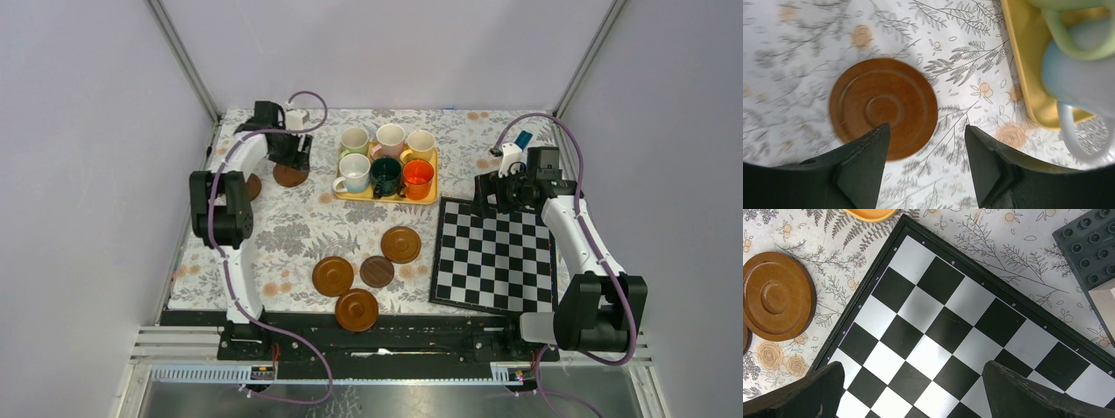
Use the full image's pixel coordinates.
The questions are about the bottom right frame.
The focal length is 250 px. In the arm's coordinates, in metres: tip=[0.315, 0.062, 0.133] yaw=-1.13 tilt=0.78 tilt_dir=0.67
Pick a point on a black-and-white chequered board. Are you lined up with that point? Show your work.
Black-and-white chequered board: pixel (944, 339)
Spot straight below the gripper: (937, 341)
Offset right in the image ≈ 0.007 m
Offset up in the image ≈ 0.003 m
Image right, in the arm's axes = (cos(yaw), sin(yaw)) = (cos(-1.13), sin(-1.13)) = (0.427, -0.904)
Image up, in the arm's axes = (-sin(yaw), cos(yaw)) = (0.904, 0.427)
Move = offset right · image right + offset up · image up = 0.007 · (0.427, -0.904) + 0.003 · (0.904, 0.427) = (0.006, -0.005) m
New position = tip + move = (0.315, 0.062) + (0.006, -0.005) = (0.321, 0.057) m
Distance to move = √(0.006² + (-0.005)²) = 0.008 m
Lined up (within 0.02 m)? 0.008 < 0.02, so yes
